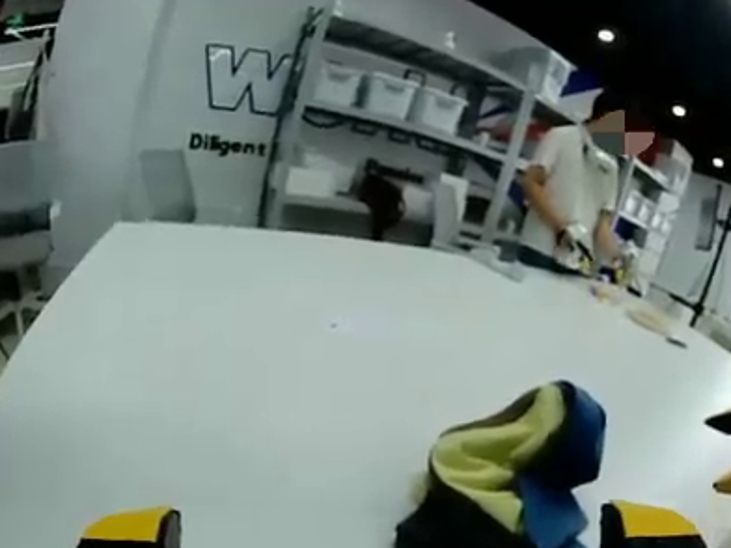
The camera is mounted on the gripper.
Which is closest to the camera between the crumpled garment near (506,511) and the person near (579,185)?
the crumpled garment
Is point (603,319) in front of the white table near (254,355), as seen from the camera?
no
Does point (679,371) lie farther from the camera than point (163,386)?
yes
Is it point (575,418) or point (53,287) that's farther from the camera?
point (53,287)
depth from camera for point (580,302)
1224 mm
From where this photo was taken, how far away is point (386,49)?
2436 mm
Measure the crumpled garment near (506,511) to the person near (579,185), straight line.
1598 mm
